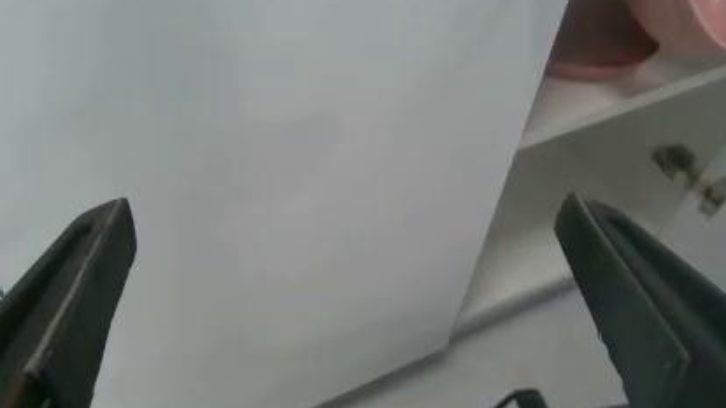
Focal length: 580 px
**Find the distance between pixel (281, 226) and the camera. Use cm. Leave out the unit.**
38

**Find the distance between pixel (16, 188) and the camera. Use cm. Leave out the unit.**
26

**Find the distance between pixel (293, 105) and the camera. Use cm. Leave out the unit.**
31

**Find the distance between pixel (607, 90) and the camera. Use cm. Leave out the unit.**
57

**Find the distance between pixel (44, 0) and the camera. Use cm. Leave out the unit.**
21

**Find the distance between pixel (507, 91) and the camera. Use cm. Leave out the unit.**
41

